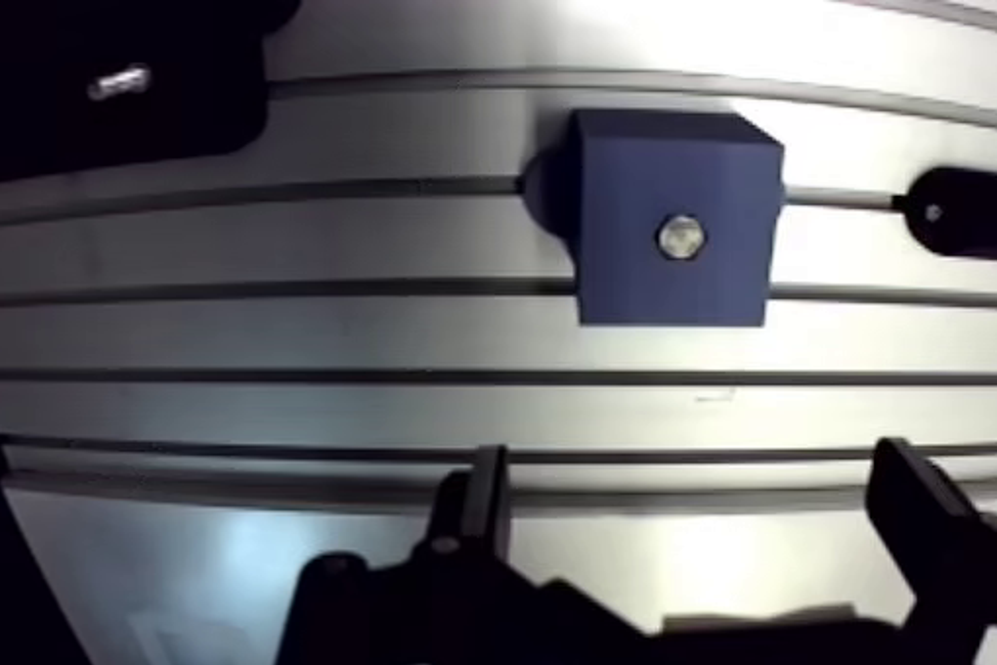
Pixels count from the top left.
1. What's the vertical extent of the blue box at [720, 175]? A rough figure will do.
about 7 cm
